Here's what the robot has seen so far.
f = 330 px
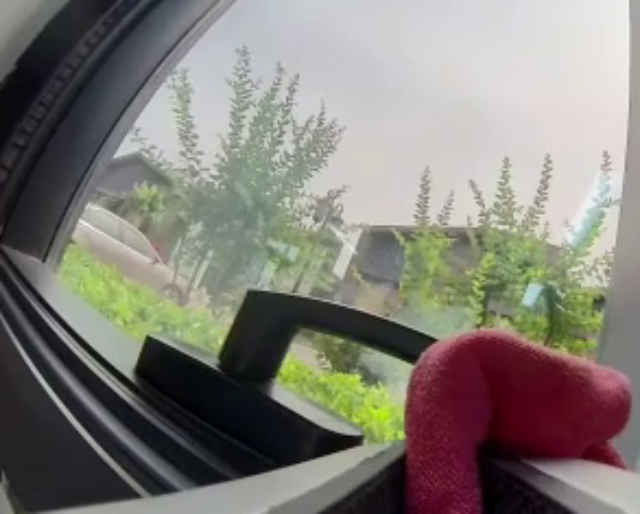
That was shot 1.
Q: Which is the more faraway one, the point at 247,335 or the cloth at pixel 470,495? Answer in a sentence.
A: Comparing how far the point at 247,335 and the cloth at pixel 470,495 are from the camera, the farther is the point at 247,335.
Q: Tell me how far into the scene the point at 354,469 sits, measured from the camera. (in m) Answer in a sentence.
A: The point at 354,469 appears at a camera distance of 0.079m.
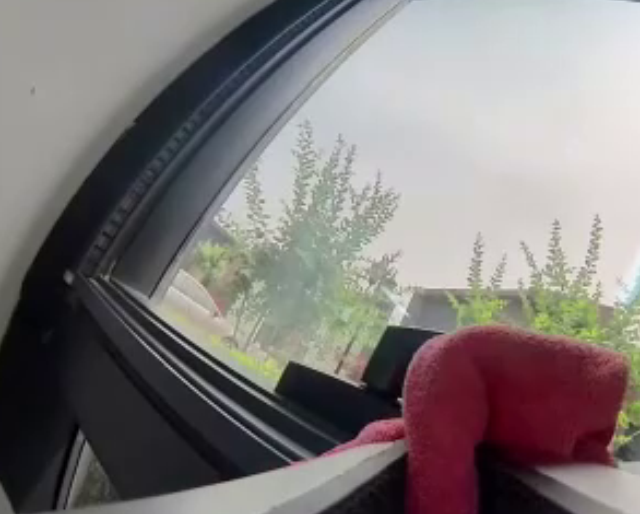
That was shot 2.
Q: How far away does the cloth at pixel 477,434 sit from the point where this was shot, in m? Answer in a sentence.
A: The camera sees the cloth at pixel 477,434 at a depth of 0.081m.
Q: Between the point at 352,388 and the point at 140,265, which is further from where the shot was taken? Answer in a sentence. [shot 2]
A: Of the point at 140,265 and the point at 352,388, the one sitting further away is the point at 140,265.
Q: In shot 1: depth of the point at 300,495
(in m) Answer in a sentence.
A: From the lens, the point at 300,495 is about 0.066m away.
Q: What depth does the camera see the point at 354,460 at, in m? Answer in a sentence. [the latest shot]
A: Relative to the camera, the point at 354,460 sits at a depth of 0.083m.
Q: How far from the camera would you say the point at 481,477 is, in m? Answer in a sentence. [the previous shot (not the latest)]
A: The distance from the camera to the point at 481,477 is 0.077m.
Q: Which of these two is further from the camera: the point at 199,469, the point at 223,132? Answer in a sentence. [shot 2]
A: Between the point at 199,469 and the point at 223,132, the more distant from the lens is the point at 223,132.
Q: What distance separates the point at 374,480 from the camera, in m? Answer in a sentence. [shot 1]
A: In camera coordinates, the point at 374,480 has a depth of 0.075m.
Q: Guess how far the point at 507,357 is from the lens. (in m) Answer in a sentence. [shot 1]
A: The point at 507,357 lies at roughly 0.085m from the camera.
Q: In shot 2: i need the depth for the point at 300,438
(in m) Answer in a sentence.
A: Looking through the camera, the point at 300,438 is about 0.137m away.
